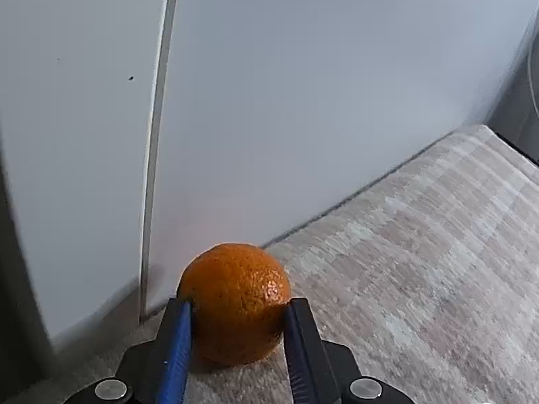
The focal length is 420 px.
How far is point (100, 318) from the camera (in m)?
0.125
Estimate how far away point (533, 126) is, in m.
0.507
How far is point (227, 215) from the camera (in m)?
0.153
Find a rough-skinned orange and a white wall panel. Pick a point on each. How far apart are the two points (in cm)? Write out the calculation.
Rough-skinned orange: at (237, 311), depth ≈ 11.3 cm
White wall panel: at (314, 24), depth ≈ 11.8 cm
Gap in the image plane ≈ 8.8 cm
Depth gap = 11.8 − 11.3 = 0.5 cm
Distance = √(gap in the image plane² + depth gap²) = √(8.8² + 0.5²) = 8.8 cm
